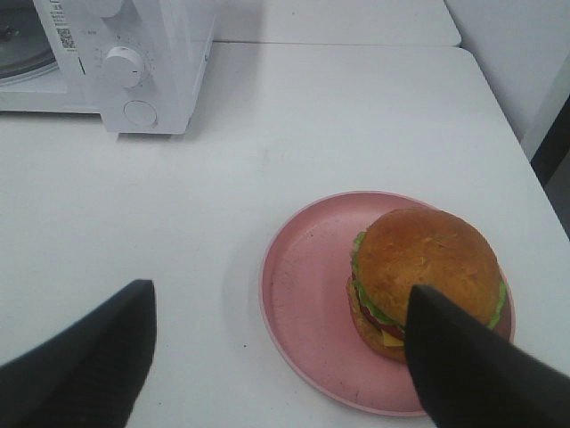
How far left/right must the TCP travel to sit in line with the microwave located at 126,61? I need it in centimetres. 14.7 centimetres left
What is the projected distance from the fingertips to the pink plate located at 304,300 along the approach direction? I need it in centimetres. 22.5 centimetres
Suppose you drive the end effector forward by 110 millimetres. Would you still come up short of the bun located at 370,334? yep
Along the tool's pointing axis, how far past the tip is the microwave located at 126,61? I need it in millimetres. 356 millimetres
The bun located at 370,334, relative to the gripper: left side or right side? right
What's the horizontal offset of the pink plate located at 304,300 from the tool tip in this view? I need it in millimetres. 21 millimetres right
